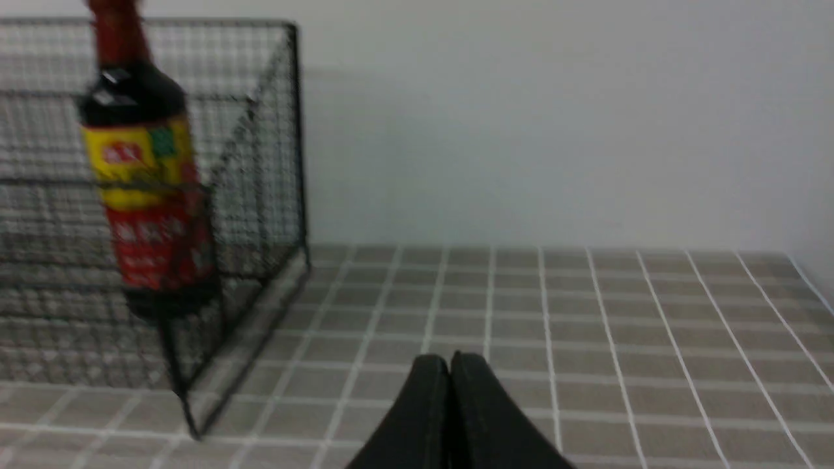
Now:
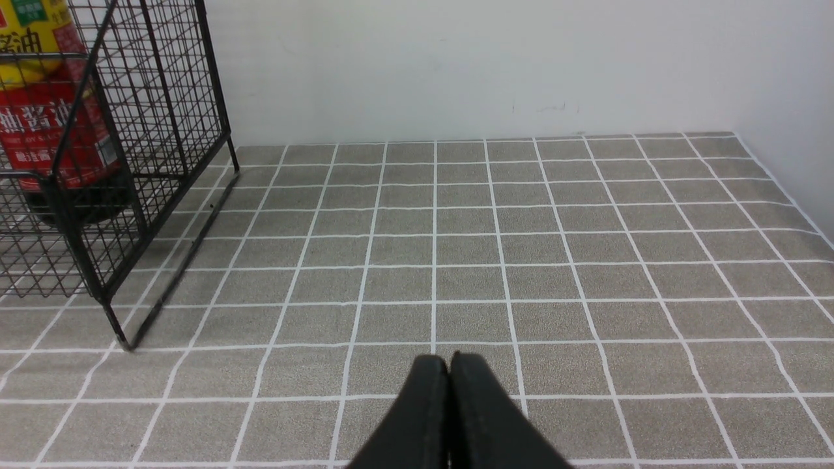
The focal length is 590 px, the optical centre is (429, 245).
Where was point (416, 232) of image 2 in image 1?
[470, 338]
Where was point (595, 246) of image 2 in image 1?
[645, 363]
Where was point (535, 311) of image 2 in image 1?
[581, 427]
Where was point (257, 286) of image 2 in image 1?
[318, 382]
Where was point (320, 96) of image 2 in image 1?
[387, 203]
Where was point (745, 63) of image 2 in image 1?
[798, 188]
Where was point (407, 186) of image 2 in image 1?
[464, 291]
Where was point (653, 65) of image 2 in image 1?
[704, 187]
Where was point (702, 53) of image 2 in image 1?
[753, 178]
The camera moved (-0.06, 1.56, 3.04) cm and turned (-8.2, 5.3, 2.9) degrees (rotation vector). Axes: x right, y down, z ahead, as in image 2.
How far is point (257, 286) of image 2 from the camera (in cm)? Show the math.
Match in image 1: (318, 382)
Lens distortion: small
Without the rotation = (318, 382) rotated by (8.2, -5.3, -2.9) degrees = (269, 304)
Shift in y = 304 − 286 = 18 px
Pixels from centre = 304 − 245 = 59 px
Depth = (focal length × move down − pixels from centre × move ahead) / shift = (590 × 1.56 − 59 × 3.04) / 18 = (920.4 − 179.36) / 18 = 741.04 / 18 = 41.2 cm
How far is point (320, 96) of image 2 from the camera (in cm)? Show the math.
Match in image 1: (387, 203)
Lens distortion: small
Without the rotation = (387, 203) rotated by (8.2, -5.3, -2.9) degrees = (326, 119)
Shift in y = 119 − 96 = 23 px
Pixels from centre = 119 − 245 = -126 px
Depth = (focal length × move down − pixels from centre × move ahead) / shift = (590 × 1.56 − (-126) × 3.04) / 23 = (920.4 − (-383.04)) / 23 = 1303.44 / 23 = 56.7 cm
